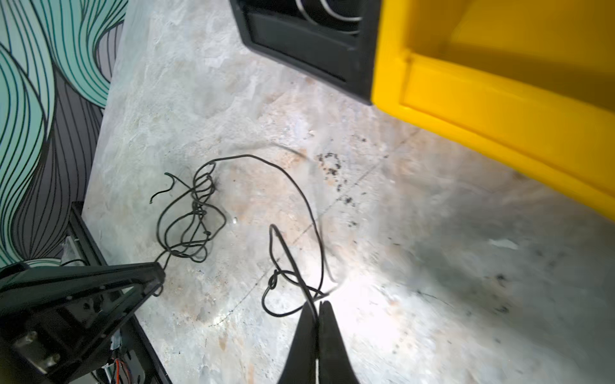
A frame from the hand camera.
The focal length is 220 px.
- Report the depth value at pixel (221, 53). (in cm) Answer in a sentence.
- Pixel (221, 53) is at a depth of 23.3 cm.
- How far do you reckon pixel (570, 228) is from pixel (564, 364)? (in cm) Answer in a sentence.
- The distance of pixel (570, 228) from pixel (564, 364) is about 5.7 cm.
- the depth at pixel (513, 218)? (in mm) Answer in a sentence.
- The estimated depth of pixel (513, 218) from the camera is 108 mm.
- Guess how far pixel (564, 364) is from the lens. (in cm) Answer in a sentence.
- In this image, the depth of pixel (564, 364) is roughly 9.7 cm.
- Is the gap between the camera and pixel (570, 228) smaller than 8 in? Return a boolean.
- True
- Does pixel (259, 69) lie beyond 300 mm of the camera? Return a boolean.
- False
